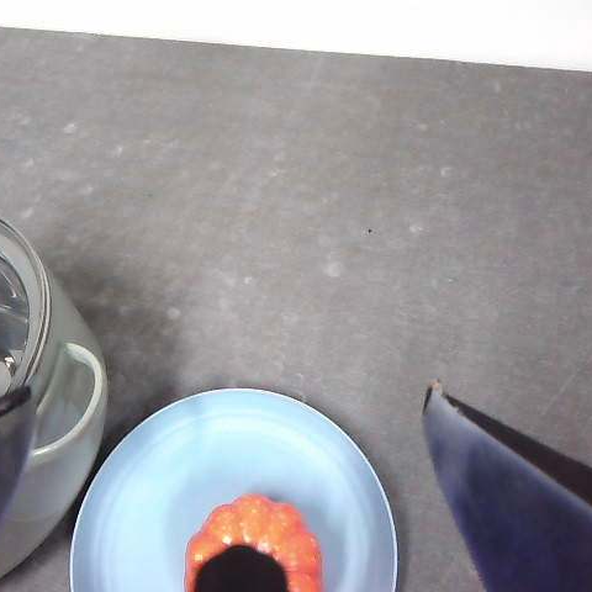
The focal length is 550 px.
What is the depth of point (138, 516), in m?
0.377
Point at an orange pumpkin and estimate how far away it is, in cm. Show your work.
Pixel: (267, 524)
Endpoints: (189, 542), (317, 542)
Apparent size = 317 - 189 = 128 px
Actual size ≈ 7.2 cm
Distance = focal length × actual size / apparent size = 550 × 7.2 / 128 = 30.9 cm
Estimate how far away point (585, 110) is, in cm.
57.0
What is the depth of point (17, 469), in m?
0.115
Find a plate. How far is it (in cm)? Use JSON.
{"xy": [215, 447], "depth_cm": 39.9}
